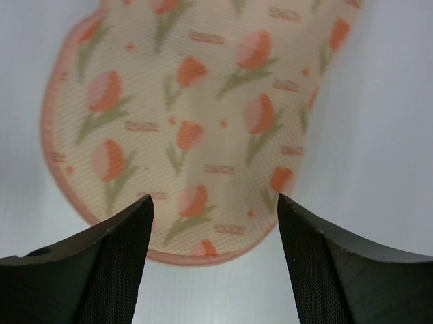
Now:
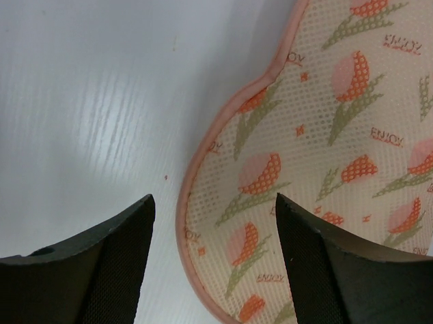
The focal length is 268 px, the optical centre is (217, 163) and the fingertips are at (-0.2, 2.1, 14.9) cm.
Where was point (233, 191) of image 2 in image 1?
[85, 111]
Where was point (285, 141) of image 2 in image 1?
[119, 59]
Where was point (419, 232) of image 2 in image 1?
[283, 131]
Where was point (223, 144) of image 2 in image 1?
[69, 72]
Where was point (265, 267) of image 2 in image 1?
[143, 185]
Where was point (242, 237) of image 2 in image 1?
[104, 153]
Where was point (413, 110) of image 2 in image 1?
[227, 9]
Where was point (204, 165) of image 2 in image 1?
[57, 93]
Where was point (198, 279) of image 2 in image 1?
[77, 199]
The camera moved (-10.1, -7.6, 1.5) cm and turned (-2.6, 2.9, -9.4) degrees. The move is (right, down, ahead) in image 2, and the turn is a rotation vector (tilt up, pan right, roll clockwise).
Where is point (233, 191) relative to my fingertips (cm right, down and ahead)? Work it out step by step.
Same point in image 1: (85, 111)
Lens distortion: small
Without the rotation = (85, 111) rotated by (2.6, -2.9, 9.4) degrees = (78, 74)
Disparity in x = 78 - 233 = -155 px
Pixels from centre = 78 - 217 = -139 px
Depth = (focal length × move right - pixels from centre × move ahead) / disparity = (268 × (-10.1) - (-139) × 1.5) / (-155) = (-2706.8 - (-208.5)) / (-155) = -2498.3 / (-155) = 16.1 cm
Right of the camera = (x - centre x) × depth / focal length = (233 - 217) × 16.1 / 268 = 1.0 cm
Down from the camera = (y - centre y) × depth / focal length = (191 - 163) × 16.1 / 268 = 1.7 cm
Offset = (right, down, depth) - fingertips = (1.0, 1.7, 16.1) - (-0.2, 2.1, 14.9) = (1.2, -0.4, 1.2) cm
Between the fingers? maybe
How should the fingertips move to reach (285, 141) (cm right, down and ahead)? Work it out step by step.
Same point in image 1: (119, 59)
Lens distortion: small
Without the rotation = (119, 59) rotated by (2.6, -2.9, 9.4) degrees = (121, 26)
Disparity in x = 121 - 285 = -164 px
Pixels from centre = 121 - 217 = -96 px
Depth = (focal length × move right - pixels from centre × move ahead) / disparity = (268 × (-10.1) - (-96) × 1.5) / (-164) = (-2706.8 - (-144)) / (-164) = -2562.8 / (-164) = 15.6 cm
Right of the camera = (x - centre x) × depth / focal length = (285 - 217) × 15.6 / 268 = 4.0 cm
Down from the camera = (y - centre y) × depth / focal length = (141 - 163) × 15.6 / 268 = -1.3 cm
Offset = (right, down, depth) - fingertips = (4.0, -1.3, 15.6) - (-0.2, 2.1, 14.9) = (4.2, -3.4, 0.7) cm
Between the fingers? no
